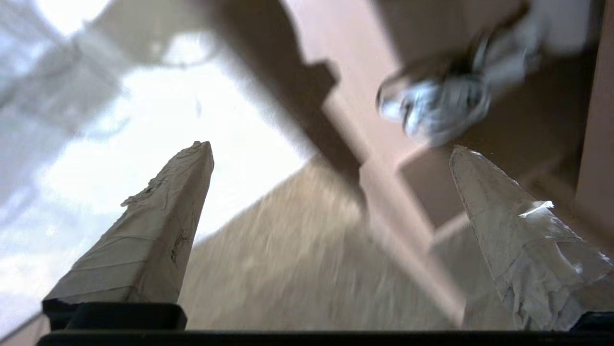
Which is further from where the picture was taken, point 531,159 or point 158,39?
point 531,159

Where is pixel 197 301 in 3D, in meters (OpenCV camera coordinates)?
(-0.260, 0.294, 0.711)

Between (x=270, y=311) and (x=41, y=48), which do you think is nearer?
(x=41, y=48)

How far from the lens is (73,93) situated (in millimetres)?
313

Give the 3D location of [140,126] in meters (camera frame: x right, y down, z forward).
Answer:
(-0.200, -0.057, 0.362)

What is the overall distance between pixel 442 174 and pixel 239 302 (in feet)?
1.560

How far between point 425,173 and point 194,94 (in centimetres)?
35.0

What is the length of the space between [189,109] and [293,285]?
1.268 ft

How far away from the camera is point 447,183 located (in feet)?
1.485

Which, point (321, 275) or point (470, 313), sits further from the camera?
point (321, 275)

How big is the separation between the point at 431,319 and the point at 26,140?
1.803 feet

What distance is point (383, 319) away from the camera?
1.556 ft

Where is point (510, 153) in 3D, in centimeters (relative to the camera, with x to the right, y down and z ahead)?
(26.6, -2.8, 40.5)

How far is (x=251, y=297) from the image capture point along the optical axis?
2.077 ft

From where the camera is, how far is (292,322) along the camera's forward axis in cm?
55.4

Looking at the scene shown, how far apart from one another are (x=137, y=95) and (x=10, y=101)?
0.110 m

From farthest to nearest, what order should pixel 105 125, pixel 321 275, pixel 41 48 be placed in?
1. pixel 321 275
2. pixel 105 125
3. pixel 41 48

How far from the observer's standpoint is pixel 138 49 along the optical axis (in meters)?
0.307

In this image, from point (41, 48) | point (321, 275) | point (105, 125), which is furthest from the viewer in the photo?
point (321, 275)

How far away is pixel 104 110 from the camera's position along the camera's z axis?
33.5 cm

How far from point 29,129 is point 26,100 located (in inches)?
1.36

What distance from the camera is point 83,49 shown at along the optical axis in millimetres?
290

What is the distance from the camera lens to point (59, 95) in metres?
0.308
